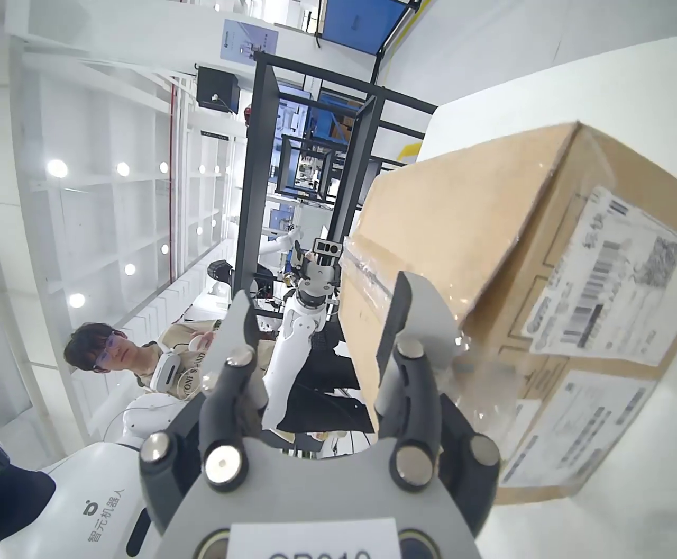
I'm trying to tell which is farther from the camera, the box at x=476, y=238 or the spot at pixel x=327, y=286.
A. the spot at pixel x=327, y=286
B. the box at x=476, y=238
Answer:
A
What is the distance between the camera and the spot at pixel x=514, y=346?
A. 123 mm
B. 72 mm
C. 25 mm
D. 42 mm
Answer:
A
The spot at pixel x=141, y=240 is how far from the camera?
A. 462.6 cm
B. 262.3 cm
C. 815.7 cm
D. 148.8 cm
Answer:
A
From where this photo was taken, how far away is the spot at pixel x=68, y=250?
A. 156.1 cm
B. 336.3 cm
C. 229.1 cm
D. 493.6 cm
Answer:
B
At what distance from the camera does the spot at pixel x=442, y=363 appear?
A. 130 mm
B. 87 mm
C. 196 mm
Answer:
B
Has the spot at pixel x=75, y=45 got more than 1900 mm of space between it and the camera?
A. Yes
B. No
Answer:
A
